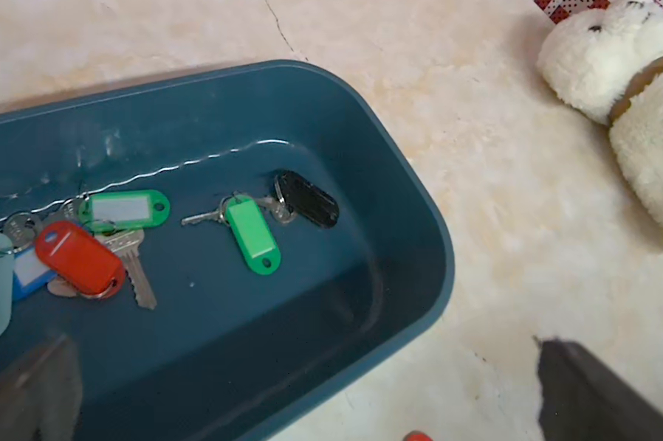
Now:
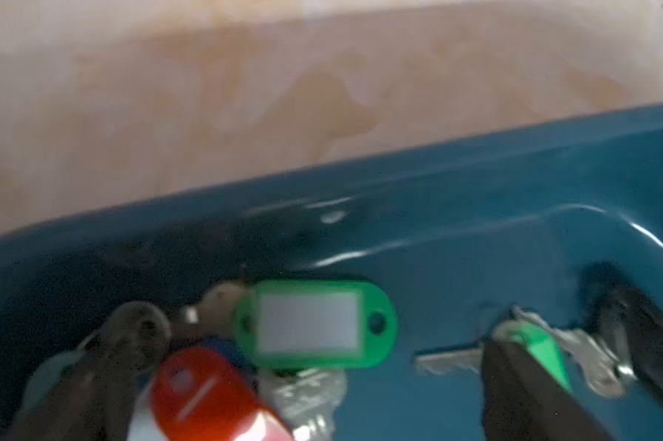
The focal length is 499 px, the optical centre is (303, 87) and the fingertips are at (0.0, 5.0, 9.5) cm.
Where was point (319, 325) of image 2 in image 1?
[127, 210]
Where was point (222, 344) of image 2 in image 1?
[73, 223]
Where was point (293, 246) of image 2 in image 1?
[108, 172]
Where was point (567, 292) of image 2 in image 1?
[261, 182]
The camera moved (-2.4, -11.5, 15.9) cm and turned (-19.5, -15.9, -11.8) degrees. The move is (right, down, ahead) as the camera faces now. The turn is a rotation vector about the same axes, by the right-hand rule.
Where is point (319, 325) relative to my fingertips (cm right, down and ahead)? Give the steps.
Match in image 1: (127, 210)
Lens distortion: small
Corrected for the turn = (127, 210) rotated by (19.5, 15.9, 11.8) degrees = (271, 14)
Disparity in y = 14 - 325 = -311 px
Pixels from centre = 14 - 87 = -73 px
Depth = (focal length × move down - pixels from centre × move ahead) / disparity = (499 × (-11.5) - (-73) × 15.9) / (-311) = (-5738.5 - (-1160.7)) / (-311) = -4577.8 / (-311) = 14.7 cm
Right of the camera ≈ 0.5 cm
Down from the camera ≈ 6.6 cm
Offset = (right, down, depth) - fingertips = (0.5, 6.6, 14.7) - (0.0, 5.0, 9.5) = (0.5, 1.6, 5.2) cm
Between the fingers? no
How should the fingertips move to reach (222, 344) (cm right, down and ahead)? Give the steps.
Match in image 1: (73, 223)
Lens distortion: small
Corrected for the turn = (73, 223) rotated by (19.5, 15.9, 11.8) degrees = (225, 15)
Disparity in y = 15 - 344 = -329 px
Pixels from centre = 15 - 87 = -72 px
Depth = (focal length × move down - pixels from centre × move ahead) / disparity = (499 × (-11.5) - (-72) × 15.9) / (-329) = (-5738.5 - (-1144.8)) / (-329) = -4593.7 / (-329) = 14.0 cm
Right of the camera ≈ -2.3 cm
Down from the camera ≈ 6.8 cm
Offset = (right, down, depth) - fingertips = (-2.3, 6.8, 14.0) - (0.0, 5.0, 9.5) = (-2.3, 1.8, 4.5) cm
Between the fingers? no
